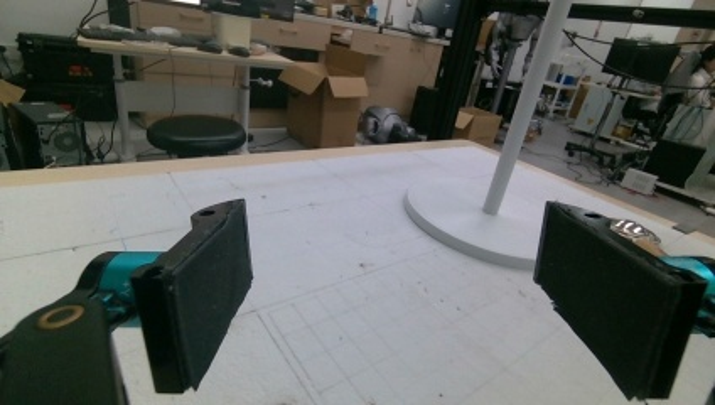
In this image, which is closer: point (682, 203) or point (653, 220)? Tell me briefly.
The nearer one is point (653, 220).
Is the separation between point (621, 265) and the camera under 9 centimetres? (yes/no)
Yes.
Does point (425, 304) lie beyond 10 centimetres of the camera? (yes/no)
Yes.
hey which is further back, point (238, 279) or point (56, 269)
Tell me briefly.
Point (56, 269) is the more distant one.
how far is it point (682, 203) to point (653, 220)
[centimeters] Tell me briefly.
Best guess: 311.4 centimetres.
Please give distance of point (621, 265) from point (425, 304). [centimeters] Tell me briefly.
Around 23.8 centimetres, point to point.
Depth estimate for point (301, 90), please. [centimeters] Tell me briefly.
That's 233.0 centimetres.
